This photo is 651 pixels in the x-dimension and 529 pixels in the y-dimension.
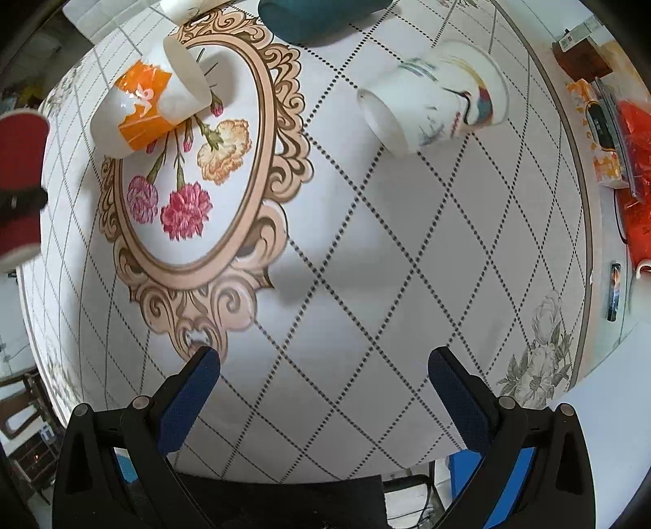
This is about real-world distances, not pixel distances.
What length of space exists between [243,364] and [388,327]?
0.12 metres

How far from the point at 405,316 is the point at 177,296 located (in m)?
0.18

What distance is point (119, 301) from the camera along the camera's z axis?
18.4cm

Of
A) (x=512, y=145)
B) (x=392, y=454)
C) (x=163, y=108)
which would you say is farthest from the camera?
(x=392, y=454)

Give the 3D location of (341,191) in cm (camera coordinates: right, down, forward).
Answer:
(1.3, -5.8, 16.6)

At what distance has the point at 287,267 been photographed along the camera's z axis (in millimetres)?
176

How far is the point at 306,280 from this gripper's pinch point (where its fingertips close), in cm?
6.2

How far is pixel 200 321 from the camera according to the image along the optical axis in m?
0.18

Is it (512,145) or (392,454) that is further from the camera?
(392,454)

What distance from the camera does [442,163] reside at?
6.49 inches

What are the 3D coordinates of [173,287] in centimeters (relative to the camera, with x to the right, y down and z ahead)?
(-12.1, 1.0, 17.8)

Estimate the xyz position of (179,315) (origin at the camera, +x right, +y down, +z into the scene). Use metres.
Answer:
(-0.120, 0.033, 0.184)

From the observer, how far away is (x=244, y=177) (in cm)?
16.2

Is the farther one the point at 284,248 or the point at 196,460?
the point at 196,460

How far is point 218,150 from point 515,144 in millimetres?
253

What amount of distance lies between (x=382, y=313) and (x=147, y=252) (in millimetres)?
200

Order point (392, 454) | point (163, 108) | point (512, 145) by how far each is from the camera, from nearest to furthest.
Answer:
point (163, 108) < point (512, 145) < point (392, 454)

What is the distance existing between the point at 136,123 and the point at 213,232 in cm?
10.5

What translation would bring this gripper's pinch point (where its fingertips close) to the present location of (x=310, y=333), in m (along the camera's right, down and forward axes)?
(-0.011, 0.008, 0.061)

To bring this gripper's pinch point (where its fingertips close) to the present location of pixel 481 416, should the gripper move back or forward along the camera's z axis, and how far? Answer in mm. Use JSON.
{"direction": "back", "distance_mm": 73}

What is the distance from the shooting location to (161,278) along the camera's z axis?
17.7 cm

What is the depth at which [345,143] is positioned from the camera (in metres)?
0.16

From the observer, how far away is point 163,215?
0.17 metres

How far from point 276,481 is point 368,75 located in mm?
428

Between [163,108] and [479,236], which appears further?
[479,236]

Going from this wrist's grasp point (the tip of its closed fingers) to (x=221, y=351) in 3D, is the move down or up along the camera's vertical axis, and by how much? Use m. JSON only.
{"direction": "down", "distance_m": 0.027}

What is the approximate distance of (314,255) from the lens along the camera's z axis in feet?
0.57
